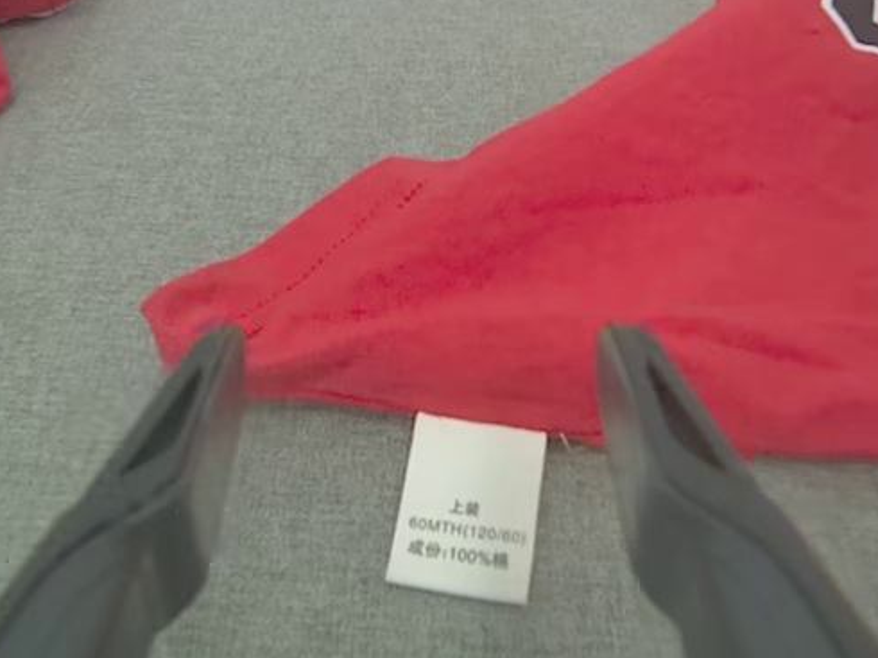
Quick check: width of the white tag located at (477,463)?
approximately 2.6 cm
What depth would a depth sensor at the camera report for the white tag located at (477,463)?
approximately 17.4 cm
